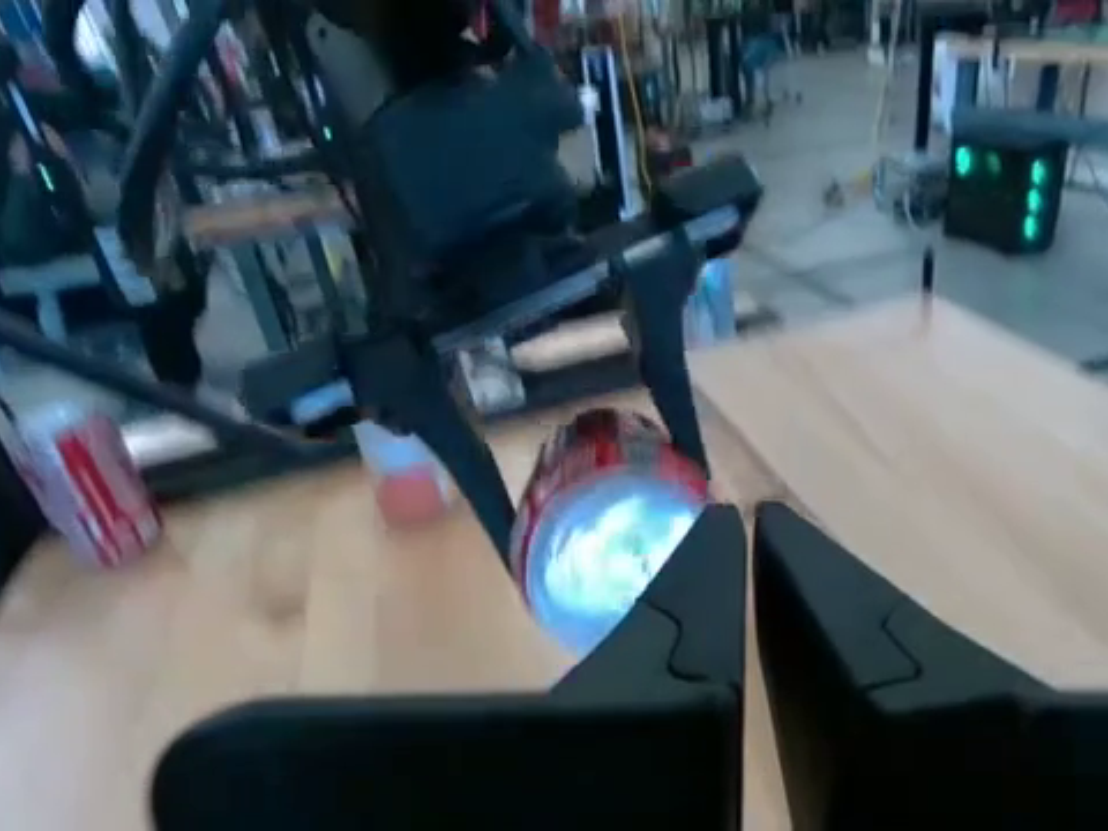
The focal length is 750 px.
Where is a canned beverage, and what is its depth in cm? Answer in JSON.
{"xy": [77, 465], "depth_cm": 55.3}
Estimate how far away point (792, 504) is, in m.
0.35
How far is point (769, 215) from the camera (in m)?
4.06
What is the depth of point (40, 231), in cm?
192.1
